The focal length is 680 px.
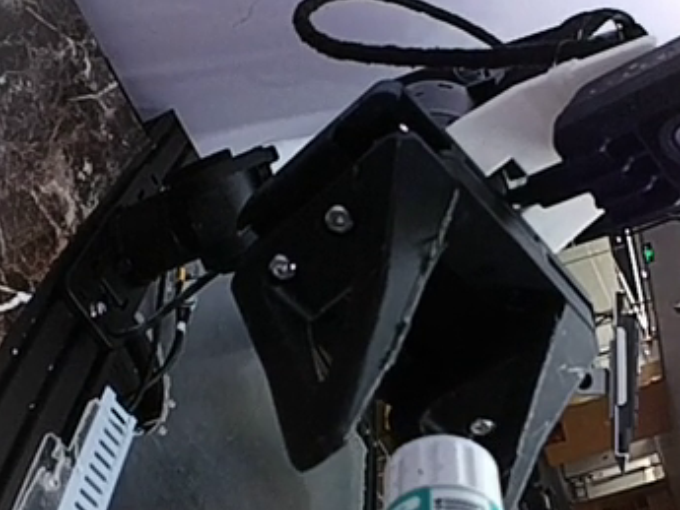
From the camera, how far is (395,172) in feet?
0.51

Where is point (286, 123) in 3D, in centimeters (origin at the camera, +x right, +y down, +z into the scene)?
(-5.9, -14.2, 72.3)

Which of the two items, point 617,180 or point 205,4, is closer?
point 617,180

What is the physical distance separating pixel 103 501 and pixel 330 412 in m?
0.36

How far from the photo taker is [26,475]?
0.37 metres

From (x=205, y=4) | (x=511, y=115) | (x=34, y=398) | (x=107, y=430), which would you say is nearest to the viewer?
(x=511, y=115)

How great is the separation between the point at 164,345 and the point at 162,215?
0.12 m

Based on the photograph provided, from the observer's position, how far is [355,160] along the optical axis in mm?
186

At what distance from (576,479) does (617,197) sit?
18.858ft

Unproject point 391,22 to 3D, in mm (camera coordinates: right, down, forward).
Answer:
(47, -235, 658)

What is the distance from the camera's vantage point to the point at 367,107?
17.9cm

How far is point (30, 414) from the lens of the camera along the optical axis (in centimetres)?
39.5

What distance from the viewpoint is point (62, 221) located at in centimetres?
48.5

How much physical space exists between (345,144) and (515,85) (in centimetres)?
8.5

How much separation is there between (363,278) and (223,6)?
0.58 m

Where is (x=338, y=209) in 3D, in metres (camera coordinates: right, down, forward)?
(-0.001, -0.011, 0.168)

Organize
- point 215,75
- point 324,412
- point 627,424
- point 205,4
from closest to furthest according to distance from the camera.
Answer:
point 324,412, point 627,424, point 205,4, point 215,75

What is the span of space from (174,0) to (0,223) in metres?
0.33

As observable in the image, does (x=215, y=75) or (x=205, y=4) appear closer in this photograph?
(x=205, y=4)

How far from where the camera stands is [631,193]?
0.514 feet

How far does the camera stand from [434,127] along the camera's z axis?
0.607 feet

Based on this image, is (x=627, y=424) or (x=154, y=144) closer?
(x=627, y=424)

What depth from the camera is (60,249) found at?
476mm
